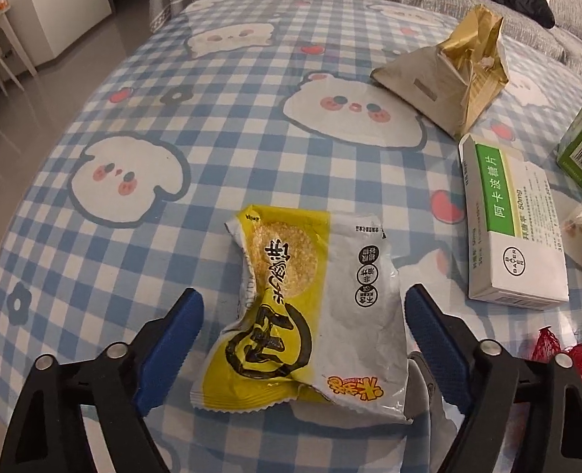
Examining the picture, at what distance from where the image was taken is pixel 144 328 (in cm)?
8.2

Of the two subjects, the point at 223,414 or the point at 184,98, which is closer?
the point at 223,414

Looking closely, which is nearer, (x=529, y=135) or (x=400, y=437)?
(x=400, y=437)

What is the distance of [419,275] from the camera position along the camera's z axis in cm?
13.0

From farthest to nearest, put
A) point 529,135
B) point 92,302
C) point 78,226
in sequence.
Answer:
point 529,135 > point 78,226 > point 92,302

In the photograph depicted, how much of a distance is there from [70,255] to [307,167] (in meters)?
0.155

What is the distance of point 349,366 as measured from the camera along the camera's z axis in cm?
10.4

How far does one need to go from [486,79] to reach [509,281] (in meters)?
0.205

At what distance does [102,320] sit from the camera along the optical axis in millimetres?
121

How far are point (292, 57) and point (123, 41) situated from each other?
91.16 inches

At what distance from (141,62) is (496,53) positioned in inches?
14.49

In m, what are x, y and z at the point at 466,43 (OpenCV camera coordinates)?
(0.114, -0.124, 0.132)

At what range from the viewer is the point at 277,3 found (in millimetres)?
306

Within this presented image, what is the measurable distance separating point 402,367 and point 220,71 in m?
0.249

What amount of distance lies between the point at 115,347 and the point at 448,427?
135mm

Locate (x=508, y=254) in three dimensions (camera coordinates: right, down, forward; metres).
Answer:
(0.102, 0.010, 0.108)

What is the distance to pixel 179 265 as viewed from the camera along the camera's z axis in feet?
0.445

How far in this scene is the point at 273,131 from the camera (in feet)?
0.579

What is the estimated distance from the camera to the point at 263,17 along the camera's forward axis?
0.280 meters

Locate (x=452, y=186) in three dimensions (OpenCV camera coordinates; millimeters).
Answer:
(98, -29, 154)

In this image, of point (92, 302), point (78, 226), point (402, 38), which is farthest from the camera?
point (402, 38)

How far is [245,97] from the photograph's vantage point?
195 mm

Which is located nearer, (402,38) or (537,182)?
(537,182)
